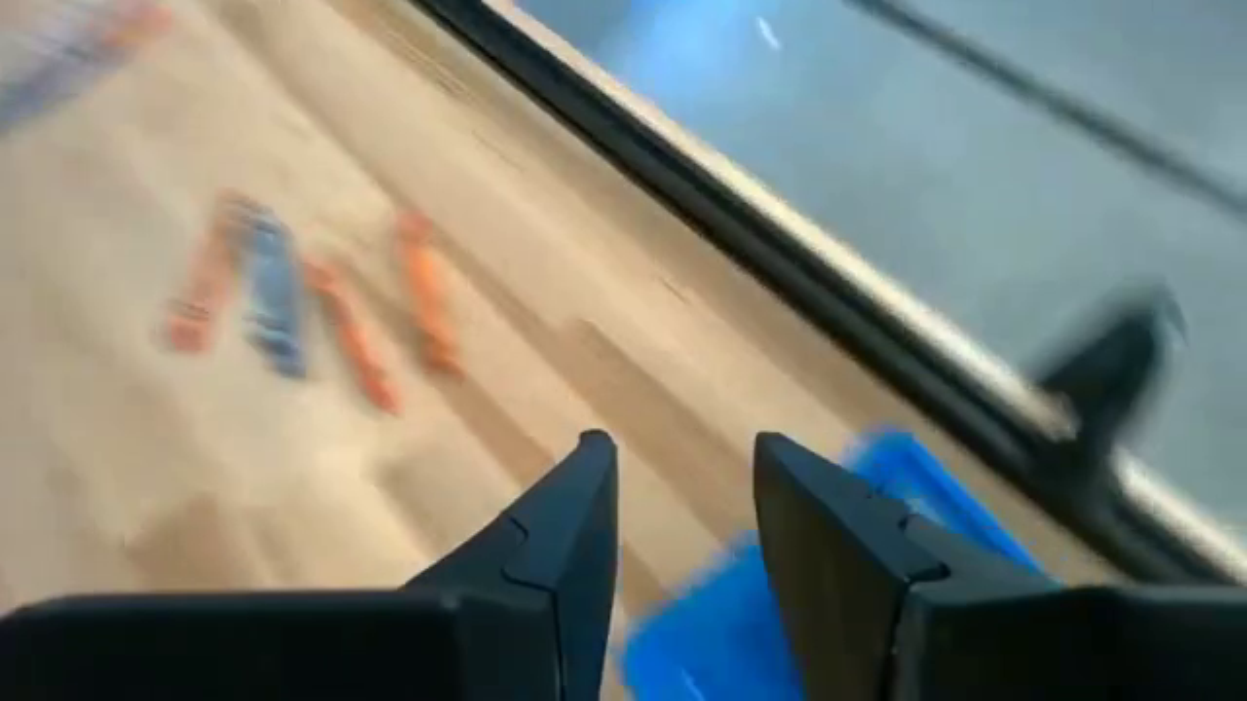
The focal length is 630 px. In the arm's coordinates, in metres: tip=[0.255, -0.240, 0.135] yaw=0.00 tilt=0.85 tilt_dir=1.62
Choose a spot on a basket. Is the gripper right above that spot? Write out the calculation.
Basket: at (673, 633)
Spot straight below the gripper: (684, 581)
Offset right in the image ~ -0.005 m
Offset up in the image ~ -0.021 m
Image right, in the arm's axes = (cos(yaw), sin(yaw)) = (cos(0.00), sin(0.00)) = (1.000, 0.000)
Image up, in the arm's axes = (-sin(yaw), cos(yaw)) = (0.000, 1.000)
Move = offset right * image right + offset up * image up = -0.005 * (1.000, 0.000) + (-0.021) * (0.000, 1.000) = (-0.005, -0.021) m
New position = tip + move = (0.255, -0.240) + (-0.005, -0.021) = (0.250, -0.261) m
Length of the move = sqrt((-0.005)**2 + (-0.021)**2) = 0.022 m
Lined up (within 0.02 m)? 0.022 >= 0.02, so no
